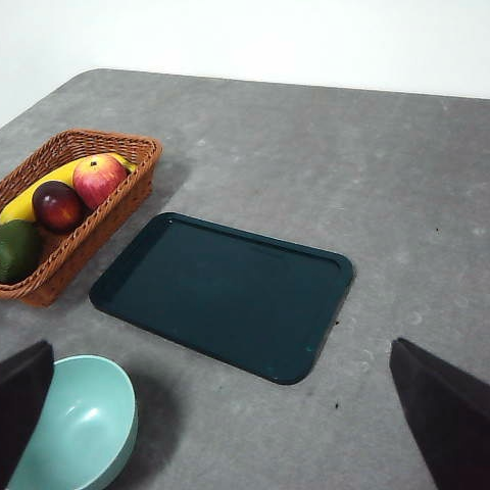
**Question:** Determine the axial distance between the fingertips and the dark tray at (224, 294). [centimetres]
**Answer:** Something like 33.6 centimeters.

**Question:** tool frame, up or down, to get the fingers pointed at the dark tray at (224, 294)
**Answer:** Go down.

